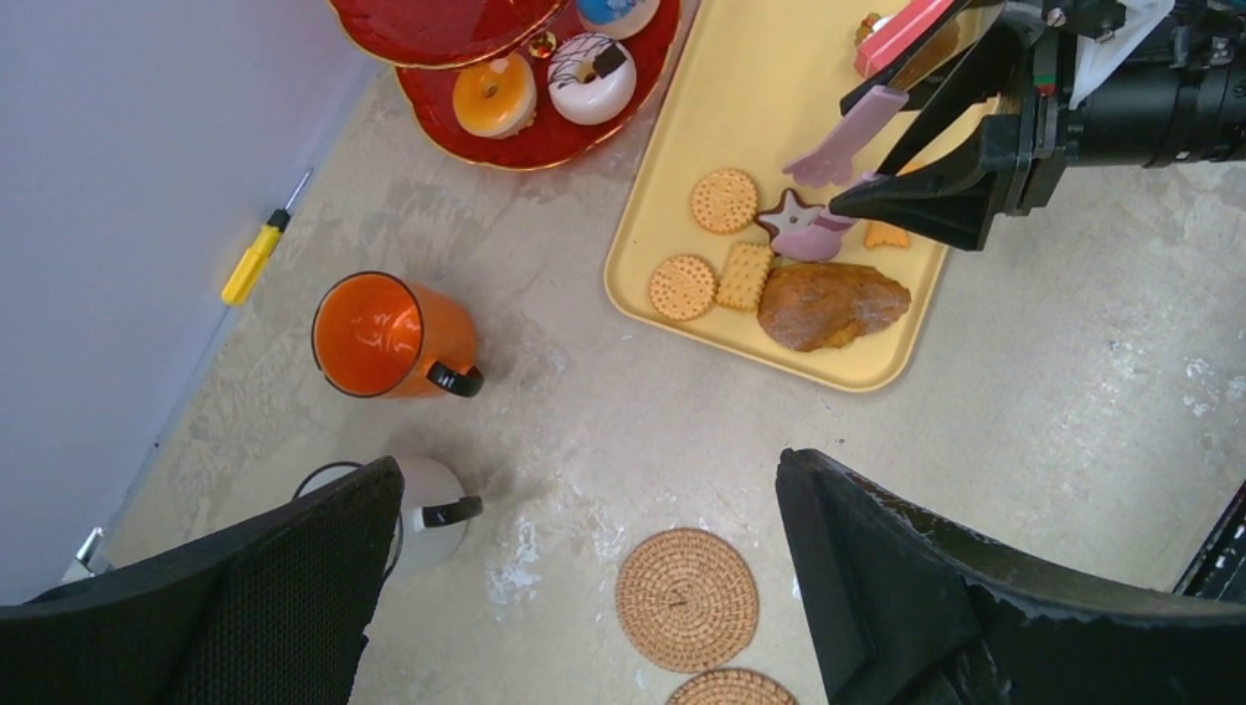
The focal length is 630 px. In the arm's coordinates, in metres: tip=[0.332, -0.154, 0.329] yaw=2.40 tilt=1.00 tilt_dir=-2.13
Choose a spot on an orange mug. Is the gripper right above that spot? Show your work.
Orange mug: pixel (385, 335)
Where the gripper would land: (735, 454)
Error right in the image ≈ -0.255 m
Error up in the image ≈ 0.087 m
Image right, in the arm's axes = (cos(yaw), sin(yaw)) = (cos(2.40), sin(2.40)) = (-0.737, 0.675)
Image up, in the arm's axes = (-sin(yaw), cos(yaw)) = (-0.675, -0.737)
Move = error right × image right + error up × image up = -0.255 × (-0.737, 0.675) + 0.087 × (-0.675, -0.737) = (0.129, -0.236) m
Goal = tip + move = (0.332, -0.154) + (0.129, -0.236) = (0.461, -0.390) m
Distance to move = √(0.129² + (-0.236)²) = 0.269 m
Lined up (within 0.02 m)? 0.269 ≥ 0.02, so no
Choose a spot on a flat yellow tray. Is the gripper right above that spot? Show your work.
Flat yellow tray: pixel (764, 88)
Where the gripper would land: (735, 454)
Error right in the image ≈ 0.029 m
Error up in the image ≈ 0.266 m
Image right, in the arm's axes = (cos(yaw), sin(yaw)) = (cos(2.40), sin(2.40)) = (-0.737, 0.675)
Image up, in the arm's axes = (-sin(yaw), cos(yaw)) = (-0.675, -0.737)
Move = error right × image right + error up × image up = 0.029 × (-0.737, 0.675) + 0.266 × (-0.675, -0.737) = (-0.201, -0.176) m
Goal = tip + move = (0.332, -0.154) + (-0.201, -0.176) = (0.131, -0.330) m
Distance to move = √((-0.201)² + (-0.176)²) = 0.267 m
Lined up (within 0.02 m)? 0.267 ≥ 0.02, so no
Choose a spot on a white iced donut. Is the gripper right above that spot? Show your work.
White iced donut: pixel (591, 77)
Where the gripper would land: (735, 454)
Error right in the image ≈ -0.098 m
Error up in the image ≈ 0.278 m
Image right, in the arm's axes = (cos(yaw), sin(yaw)) = (cos(2.40), sin(2.40)) = (-0.737, 0.675)
Image up, in the arm's axes = (-sin(yaw), cos(yaw)) = (-0.675, -0.737)
Move = error right × image right + error up × image up = -0.098 × (-0.737, 0.675) + 0.278 × (-0.675, -0.737) = (-0.115, -0.271) m
Goal = tip + move = (0.332, -0.154) + (-0.115, -0.271) = (0.217, -0.425) m
Distance to move = √((-0.115)² + (-0.271)²) = 0.294 m
Lined up (within 0.02 m)? 0.294 ≥ 0.02, so no
